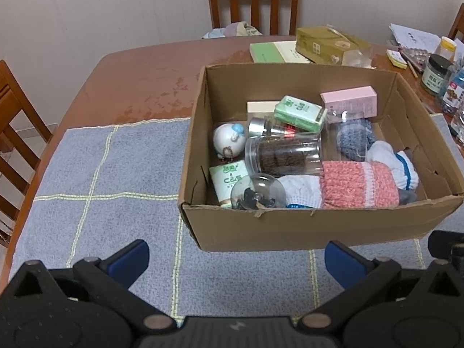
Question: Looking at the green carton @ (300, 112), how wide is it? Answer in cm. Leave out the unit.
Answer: 6.7

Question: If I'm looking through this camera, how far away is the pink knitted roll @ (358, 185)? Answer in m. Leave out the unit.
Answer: 0.262

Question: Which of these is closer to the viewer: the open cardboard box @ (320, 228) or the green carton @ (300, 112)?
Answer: open cardboard box

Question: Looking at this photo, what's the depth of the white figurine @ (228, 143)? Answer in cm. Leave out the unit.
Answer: 34.4

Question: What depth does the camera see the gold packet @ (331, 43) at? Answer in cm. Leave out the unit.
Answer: 43.2

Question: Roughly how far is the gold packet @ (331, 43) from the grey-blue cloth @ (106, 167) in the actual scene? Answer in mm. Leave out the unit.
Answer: 443

